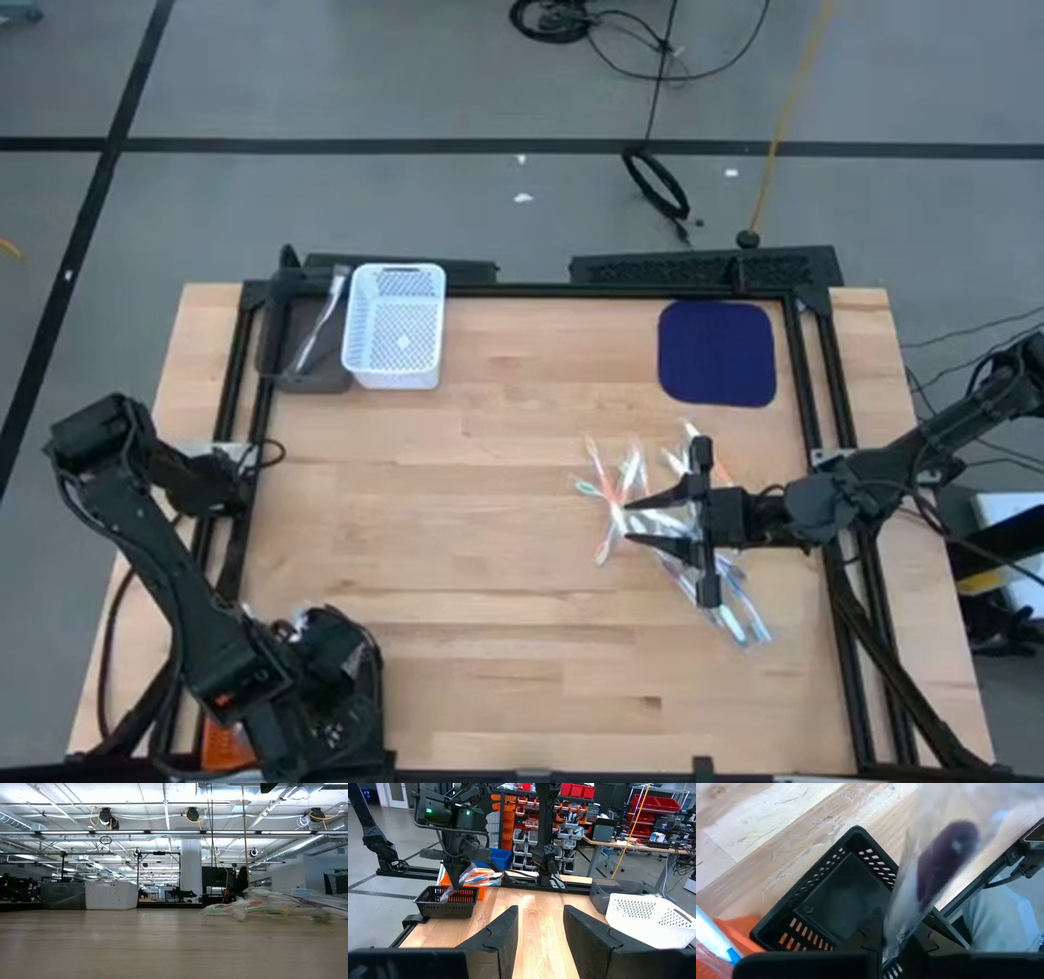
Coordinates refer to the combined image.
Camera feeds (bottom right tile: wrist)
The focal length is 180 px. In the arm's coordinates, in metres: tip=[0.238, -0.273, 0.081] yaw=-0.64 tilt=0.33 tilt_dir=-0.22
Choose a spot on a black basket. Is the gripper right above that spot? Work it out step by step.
Black basket: at (832, 900)
Spot straight below the gripper: (856, 884)
Error right in the image ≈ -0.027 m
Error up in the image ≈ -0.016 m
Image right, in the arm's axes = (cos(yaw), sin(yaw)) = (cos(-0.64), sin(-0.64)) = (0.802, -0.597)
Image up, in the arm's axes = (-sin(yaw), cos(yaw)) = (0.597, 0.802)
Move = error right × image right + error up × image up = -0.027 × (0.802, -0.597) + (-0.016) × (0.597, 0.802) = (-0.031, 0.003) m
Target = tip + move = (0.238, -0.273) + (-0.031, 0.003) = (0.207, -0.270) m
Length of the move = √((-0.031)² + 0.003²) = 0.031 m
Lined up (within 0.02 m)? 0.031 ≥ 0.02, so no
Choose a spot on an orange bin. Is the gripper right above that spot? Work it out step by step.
Orange bin: at (742, 930)
Spot straight below the gripper: (856, 884)
Error right in the image ≈ -0.095 m
Error up in the image ≈ -0.017 m
Image right, in the arm's axes = (cos(yaw), sin(yaw)) = (cos(-0.64), sin(-0.64)) = (0.802, -0.597)
Image up, in the arm's axes = (-sin(yaw), cos(yaw)) = (0.597, 0.802)
Move = error right × image right + error up × image up = -0.095 × (0.802, -0.597) + (-0.017) × (0.597, 0.802) = (-0.086, 0.043) m
Target = tip + move = (0.238, -0.273) + (-0.086, 0.043) = (0.152, -0.230) m
Length of the move = √((-0.086)² + 0.043²) = 0.096 m
Lined up (within 0.02 m)? 0.096 ≥ 0.02, so no
